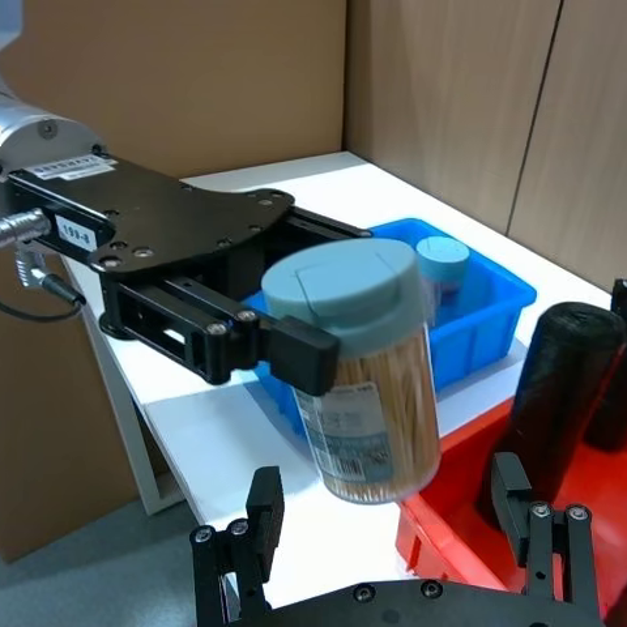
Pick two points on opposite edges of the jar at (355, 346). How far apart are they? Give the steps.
True span ≈ 8.8 cm
Endpoints: (333, 244), (388, 500)
Span in the image = √((388 − 333)² + (500 − 244)²) = 262 px
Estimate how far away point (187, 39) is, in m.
0.677
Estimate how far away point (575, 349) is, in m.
0.252
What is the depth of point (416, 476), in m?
0.174
